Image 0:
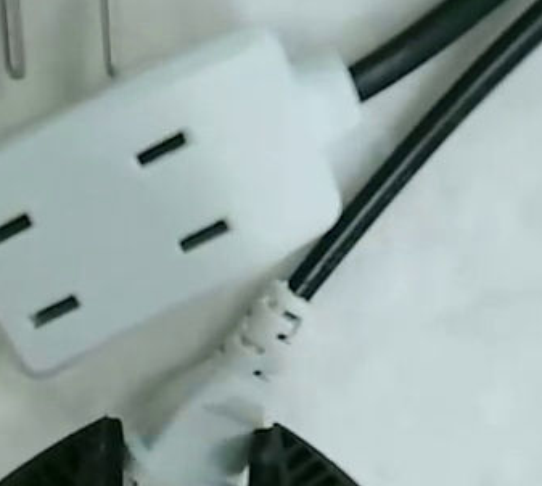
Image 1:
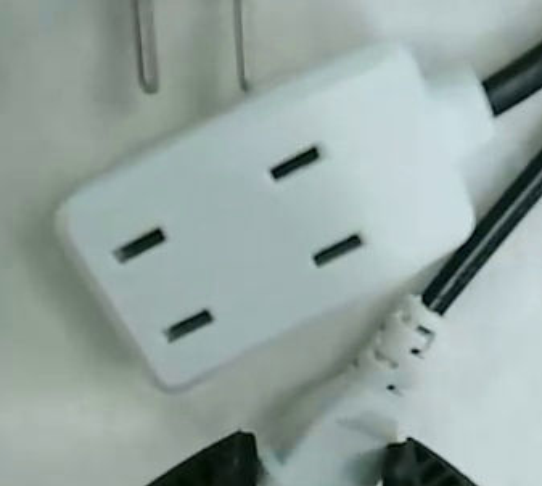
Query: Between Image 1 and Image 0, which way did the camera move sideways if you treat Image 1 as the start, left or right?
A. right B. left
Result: A. right
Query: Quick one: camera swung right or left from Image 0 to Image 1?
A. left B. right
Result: A. left
